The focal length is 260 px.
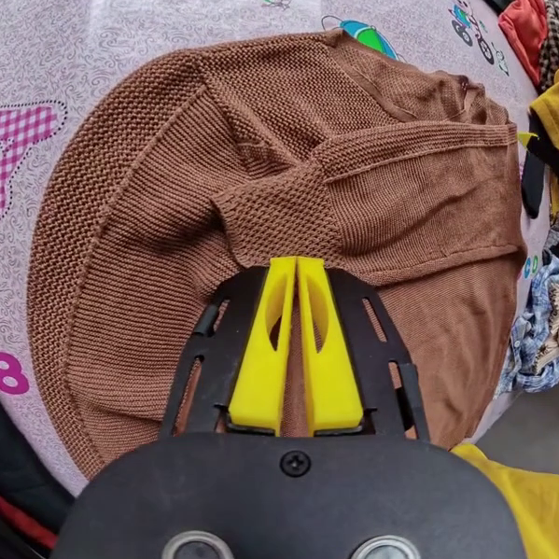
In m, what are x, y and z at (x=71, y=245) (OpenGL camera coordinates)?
(-0.118, 0.017, -0.121)

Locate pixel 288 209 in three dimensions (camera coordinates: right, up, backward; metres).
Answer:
(0.006, 0.043, -0.159)

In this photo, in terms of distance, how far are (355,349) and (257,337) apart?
32 millimetres

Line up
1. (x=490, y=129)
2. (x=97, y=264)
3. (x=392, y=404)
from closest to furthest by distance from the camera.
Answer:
(x=392, y=404) → (x=97, y=264) → (x=490, y=129)

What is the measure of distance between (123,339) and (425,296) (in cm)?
26.3

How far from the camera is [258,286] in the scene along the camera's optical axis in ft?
0.343

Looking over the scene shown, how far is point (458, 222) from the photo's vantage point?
0.239 meters

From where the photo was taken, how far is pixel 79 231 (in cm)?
12.1

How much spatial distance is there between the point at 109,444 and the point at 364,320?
0.196 metres

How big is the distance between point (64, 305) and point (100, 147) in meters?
0.093

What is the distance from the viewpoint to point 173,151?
140mm

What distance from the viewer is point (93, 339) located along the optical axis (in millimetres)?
133

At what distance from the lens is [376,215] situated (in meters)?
0.183

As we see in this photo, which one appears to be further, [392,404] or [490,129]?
[490,129]

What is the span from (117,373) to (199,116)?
0.167 m

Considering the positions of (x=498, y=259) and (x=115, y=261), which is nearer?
(x=115, y=261)

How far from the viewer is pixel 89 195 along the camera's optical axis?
0.119 meters

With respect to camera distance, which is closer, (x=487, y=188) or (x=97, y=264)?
(x=97, y=264)

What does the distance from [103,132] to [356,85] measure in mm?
187

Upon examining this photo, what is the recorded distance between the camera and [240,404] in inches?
2.63

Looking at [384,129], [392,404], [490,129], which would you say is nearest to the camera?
[392,404]

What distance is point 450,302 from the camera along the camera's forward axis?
26.4 cm

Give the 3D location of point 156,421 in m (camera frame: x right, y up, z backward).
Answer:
(-0.087, -0.101, -0.160)
